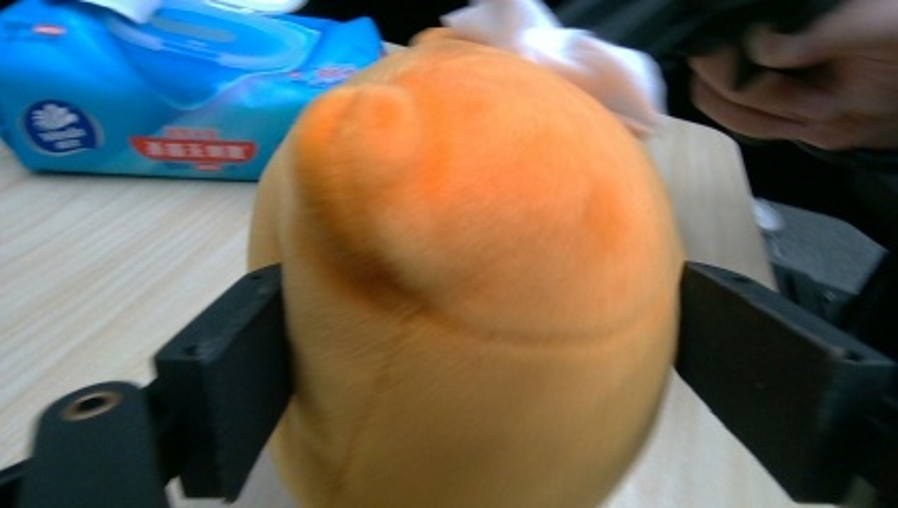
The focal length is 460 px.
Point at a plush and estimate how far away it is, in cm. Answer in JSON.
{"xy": [467, 229], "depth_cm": 6.6}
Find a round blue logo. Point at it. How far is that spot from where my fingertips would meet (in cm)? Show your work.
Where the fingertips would meet: pixel (488, 285), depth ≈ 11.4 cm
Round blue logo: pixel (60, 130), depth ≈ 22.7 cm
Forward = object depth − fingertip depth = 22.7 − 11.4 = 11.3 cm
Right of the fingertips ≈ -20.3 cm
Down from the fingertips ≈ -7.0 cm
Total distance = √(forward² + right² + down²) = √(11.3² + (-20.3)² + (-7.0)²) = 24.3 cm
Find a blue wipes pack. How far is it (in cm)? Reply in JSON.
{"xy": [170, 94], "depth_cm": 22.4}
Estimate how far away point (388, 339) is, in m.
0.07
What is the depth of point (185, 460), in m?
0.06
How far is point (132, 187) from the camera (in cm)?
25.1
